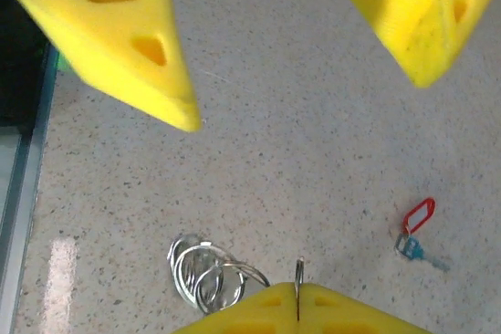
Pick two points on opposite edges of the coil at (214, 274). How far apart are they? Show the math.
Real size ≈ 4.7 cm
Endpoints: (195, 307), (227, 253)
Apparent size = sqrt((227 - 195)^2 + (307 - 253)^2) = 63 px
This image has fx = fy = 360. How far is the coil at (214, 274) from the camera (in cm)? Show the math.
Depth = focal length * real size / apparent size = 360 * 4.7 / 63 = 26.9 cm
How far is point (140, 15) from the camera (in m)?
0.066
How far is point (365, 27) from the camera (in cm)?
51.5
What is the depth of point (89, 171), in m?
0.310
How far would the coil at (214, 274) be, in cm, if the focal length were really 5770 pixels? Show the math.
Depth = focal length * real size / apparent size = 5770 * 4.7 / 63 = 430.5 cm
